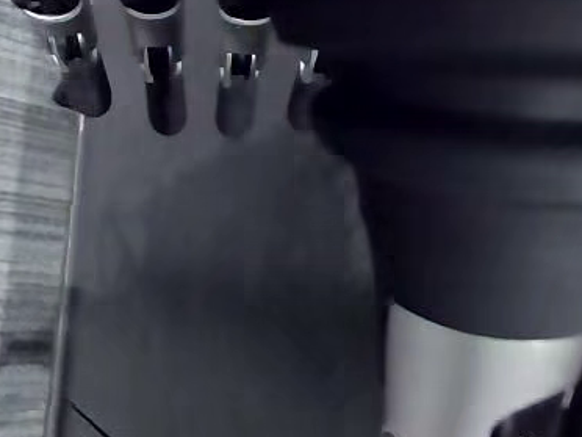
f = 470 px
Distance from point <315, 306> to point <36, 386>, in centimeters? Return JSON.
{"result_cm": 58.0}

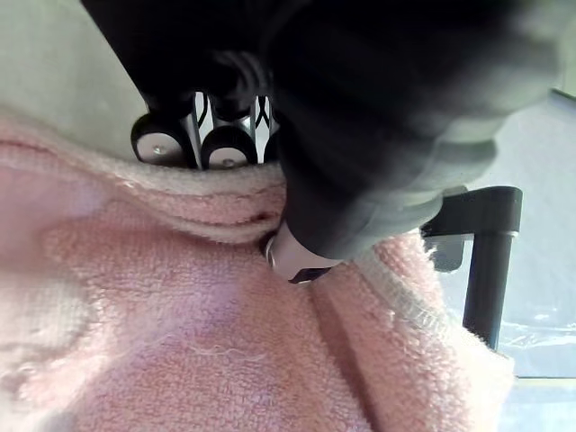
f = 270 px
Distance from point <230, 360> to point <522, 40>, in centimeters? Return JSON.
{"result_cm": 14.4}

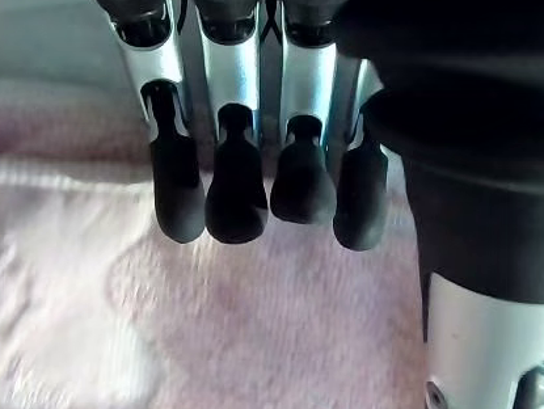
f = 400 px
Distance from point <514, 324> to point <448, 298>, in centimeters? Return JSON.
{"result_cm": 1.1}

